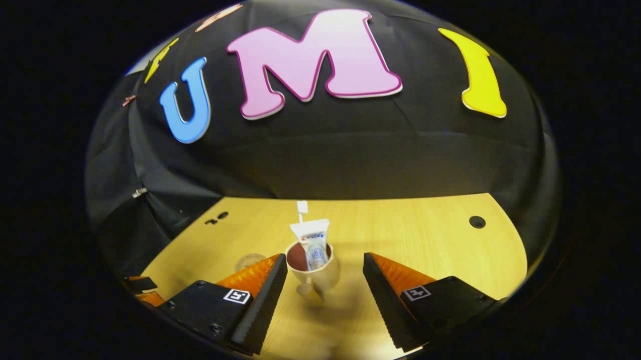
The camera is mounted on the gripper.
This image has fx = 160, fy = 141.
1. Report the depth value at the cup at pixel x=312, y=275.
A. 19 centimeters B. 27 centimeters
A
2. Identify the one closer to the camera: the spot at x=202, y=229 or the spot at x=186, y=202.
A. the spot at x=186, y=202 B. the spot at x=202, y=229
B
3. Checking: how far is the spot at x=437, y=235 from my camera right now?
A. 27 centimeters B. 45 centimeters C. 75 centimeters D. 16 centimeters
A
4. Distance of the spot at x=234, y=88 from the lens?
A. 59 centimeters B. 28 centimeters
B
